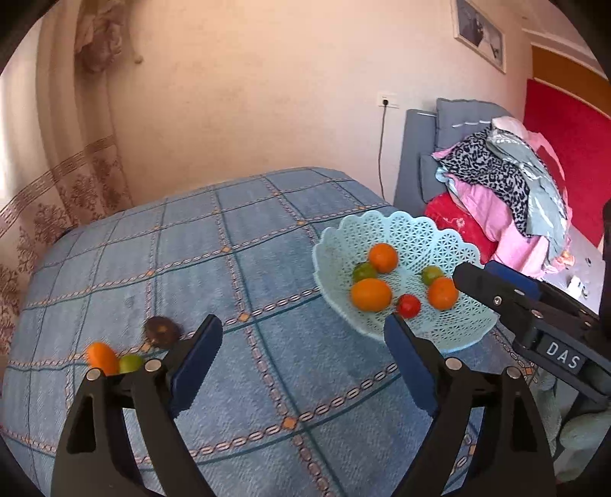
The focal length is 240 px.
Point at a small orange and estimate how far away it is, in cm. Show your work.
Position in the image: (382, 256)
Edges: (374, 245), (393, 269)
Size in the image = √((393 − 374)² + (269 − 245)²) = 31 px
Actual size ≈ 3.8 cm
Depth = focal length × actual size / size in the image = 240 × 3.8 / 31 = 29.4 cm
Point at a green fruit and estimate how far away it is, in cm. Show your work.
Position in the image: (363, 270)
Edges: (352, 274), (375, 268)
Size in the image = √((375 − 352)² + (274 − 268)²) = 24 px
Actual size ≈ 2.8 cm
Depth = focal length × actual size / size in the image = 240 × 2.8 / 24 = 28.0 cm
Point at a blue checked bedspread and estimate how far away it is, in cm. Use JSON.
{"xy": [304, 406], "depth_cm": 17.5}
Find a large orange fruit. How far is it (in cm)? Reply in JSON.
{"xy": [442, 290], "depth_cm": 22.7}
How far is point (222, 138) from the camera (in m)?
1.012
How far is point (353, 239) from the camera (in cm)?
29.9
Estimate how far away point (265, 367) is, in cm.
20.6
